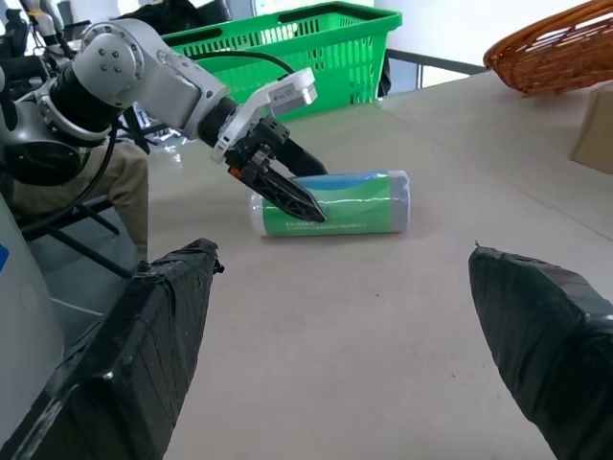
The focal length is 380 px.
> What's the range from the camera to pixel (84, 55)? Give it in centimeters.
~31.1 cm
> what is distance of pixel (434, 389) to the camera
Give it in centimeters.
~23.1 cm
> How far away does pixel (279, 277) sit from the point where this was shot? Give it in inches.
~12.9 in
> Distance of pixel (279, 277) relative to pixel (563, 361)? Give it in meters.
~0.273 m
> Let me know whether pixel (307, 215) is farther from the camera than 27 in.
no
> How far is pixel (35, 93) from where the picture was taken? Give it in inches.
~13.6 in
